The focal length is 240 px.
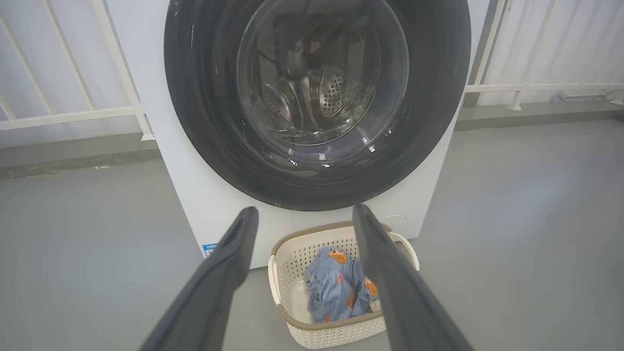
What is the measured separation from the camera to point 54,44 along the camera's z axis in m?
0.86

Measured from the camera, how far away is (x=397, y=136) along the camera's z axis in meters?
0.45

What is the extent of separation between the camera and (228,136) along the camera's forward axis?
386mm

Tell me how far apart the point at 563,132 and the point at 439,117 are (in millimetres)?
1422

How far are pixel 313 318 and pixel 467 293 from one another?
35.5 cm

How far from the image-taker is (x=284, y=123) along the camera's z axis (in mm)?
471

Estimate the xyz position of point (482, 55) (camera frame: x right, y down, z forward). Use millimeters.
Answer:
(934, -617, 1265)

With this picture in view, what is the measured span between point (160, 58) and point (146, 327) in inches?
20.85

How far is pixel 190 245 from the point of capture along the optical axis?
684 millimetres

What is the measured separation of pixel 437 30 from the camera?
0.35 m

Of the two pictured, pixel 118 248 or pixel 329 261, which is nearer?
pixel 329 261

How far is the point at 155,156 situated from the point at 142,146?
0.240 ft

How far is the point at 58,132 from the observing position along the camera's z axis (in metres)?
1.10

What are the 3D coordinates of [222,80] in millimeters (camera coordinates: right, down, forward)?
(-128, -132, 353)

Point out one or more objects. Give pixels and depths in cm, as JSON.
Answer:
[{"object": "white washing machine", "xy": [194, 204], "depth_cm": 46.0}, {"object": "cream basket", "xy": [322, 332], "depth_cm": 38.0}, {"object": "light blue cartoon-print clothes", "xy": [332, 287], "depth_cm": 46.6}]

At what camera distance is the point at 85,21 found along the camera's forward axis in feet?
2.76

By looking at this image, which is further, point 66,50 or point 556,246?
point 66,50

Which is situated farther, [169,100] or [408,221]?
[408,221]
